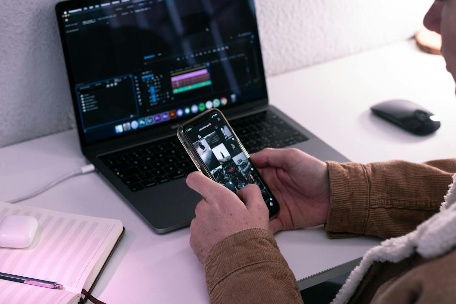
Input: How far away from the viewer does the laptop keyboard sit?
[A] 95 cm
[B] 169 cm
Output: A
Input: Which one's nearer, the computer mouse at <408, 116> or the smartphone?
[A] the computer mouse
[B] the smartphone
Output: B
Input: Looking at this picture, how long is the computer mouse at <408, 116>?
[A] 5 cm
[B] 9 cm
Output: B
